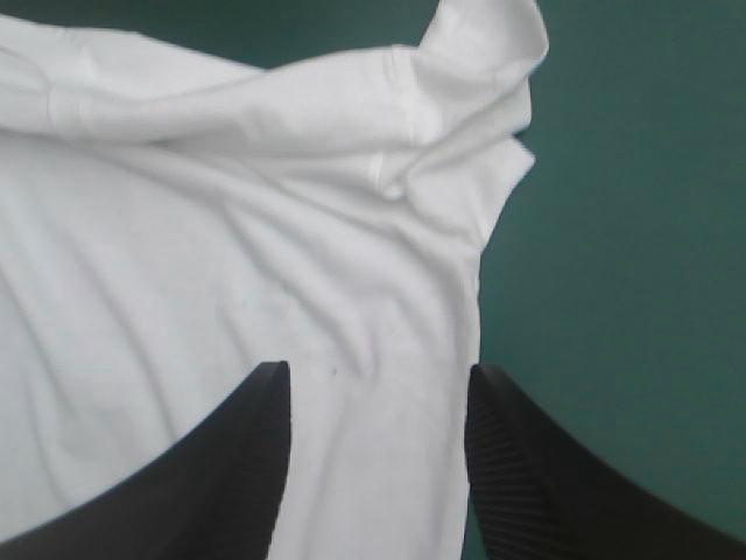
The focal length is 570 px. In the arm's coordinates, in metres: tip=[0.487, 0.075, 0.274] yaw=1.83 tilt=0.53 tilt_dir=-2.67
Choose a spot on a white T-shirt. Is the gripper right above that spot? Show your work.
White T-shirt: pixel (213, 216)
Where the gripper would land: (413, 369)
Error right in the picture ≈ -0.116 m
Error up in the picture ≈ 0.084 m
Picture right, in the arm's axes = (cos(yaw), sin(yaw)) = (cos(1.83), sin(1.83)) = (-0.256, 0.967)
Picture up, in the arm's axes = (-sin(yaw), cos(yaw)) = (-0.967, -0.256)
Move = error right × picture right + error up × picture up = -0.116 × (-0.256, 0.967) + 0.084 × (-0.967, -0.256) = (-0.052, -0.134) m
New position = tip + move = (0.487, 0.075) + (-0.052, -0.134) = (0.435, -0.059) m
Length of the move = √((-0.052)² + (-0.134)²) = 0.144 m
Lined up (within 0.02 m)? 0.144 ≥ 0.02, so no
